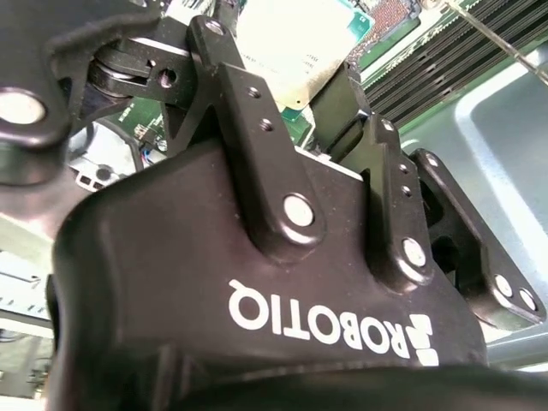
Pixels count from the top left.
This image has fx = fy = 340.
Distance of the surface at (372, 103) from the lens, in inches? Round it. 8 inches
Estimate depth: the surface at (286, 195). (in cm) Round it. 7 centimetres
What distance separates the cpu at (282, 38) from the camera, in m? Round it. 0.14 metres
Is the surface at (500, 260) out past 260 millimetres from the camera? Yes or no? No
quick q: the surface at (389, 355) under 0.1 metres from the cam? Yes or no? Yes
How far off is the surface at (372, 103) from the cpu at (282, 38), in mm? 89 millimetres
